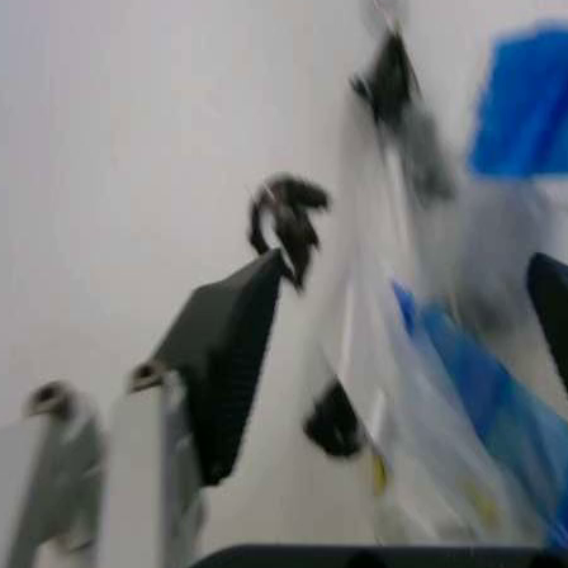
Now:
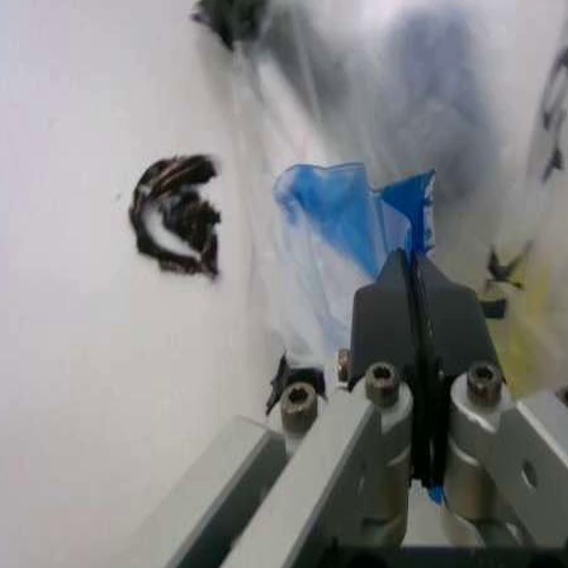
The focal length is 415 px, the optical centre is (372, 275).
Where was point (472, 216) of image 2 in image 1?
[515, 347]
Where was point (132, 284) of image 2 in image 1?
[234, 264]
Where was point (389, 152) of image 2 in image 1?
[466, 262]
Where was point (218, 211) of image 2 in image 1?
[320, 240]
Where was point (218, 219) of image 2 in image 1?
[318, 247]
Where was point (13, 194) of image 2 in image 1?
[170, 146]
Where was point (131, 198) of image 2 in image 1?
[257, 195]
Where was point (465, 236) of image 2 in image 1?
[506, 361]
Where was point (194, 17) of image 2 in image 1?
[352, 81]
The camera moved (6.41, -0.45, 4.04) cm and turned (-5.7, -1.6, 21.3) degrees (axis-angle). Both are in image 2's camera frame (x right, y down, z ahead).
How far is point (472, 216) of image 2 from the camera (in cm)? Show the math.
Match in image 1: (515, 347)
Lens distortion: small, but non-square pixels can throw off triangulation
Depth by eye ≈ 34.6 cm
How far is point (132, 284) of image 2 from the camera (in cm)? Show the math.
Match in image 1: (234, 264)
Lens distortion: small
Corrected for the turn = (234, 264) rotated by (5.7, 1.6, -21.3) degrees = (244, 272)
Shift in x = 244 − 132 = 112 px
Pixels from centre = 244 − 372 = -128 px
Depth = (focal length × move right − pixels from centre × move ahead) ÷ shift = (415 × 6.41 − (-128) × 4.04) ÷ 112 = (2660.15 − (-517.12)) ÷ 112 = 3177.27 ÷ 112 = 28.4 cm
